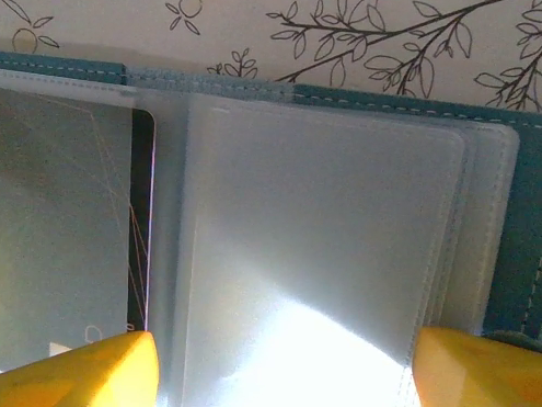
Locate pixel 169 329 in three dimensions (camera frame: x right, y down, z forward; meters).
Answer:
(-0.026, 0.032, 0.112)

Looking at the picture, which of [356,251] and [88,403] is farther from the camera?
[356,251]

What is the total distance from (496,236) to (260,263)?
0.165 feet

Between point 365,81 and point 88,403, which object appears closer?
point 88,403

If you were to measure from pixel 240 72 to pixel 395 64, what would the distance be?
0.117 ft

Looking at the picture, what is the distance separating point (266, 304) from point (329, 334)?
16 millimetres

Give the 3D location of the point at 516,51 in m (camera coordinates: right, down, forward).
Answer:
(0.048, -0.030, 0.081)

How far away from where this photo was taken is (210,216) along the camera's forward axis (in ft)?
0.328

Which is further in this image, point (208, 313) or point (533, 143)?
point (208, 313)

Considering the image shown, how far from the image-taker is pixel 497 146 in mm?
80

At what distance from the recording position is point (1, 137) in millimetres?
113

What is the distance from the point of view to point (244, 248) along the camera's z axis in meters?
0.099

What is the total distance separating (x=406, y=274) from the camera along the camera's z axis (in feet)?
0.293

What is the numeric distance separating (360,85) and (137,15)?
2.31 inches

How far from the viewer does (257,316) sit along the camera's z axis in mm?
102

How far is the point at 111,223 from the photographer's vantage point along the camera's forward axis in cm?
10.8

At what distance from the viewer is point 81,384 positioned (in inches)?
2.79
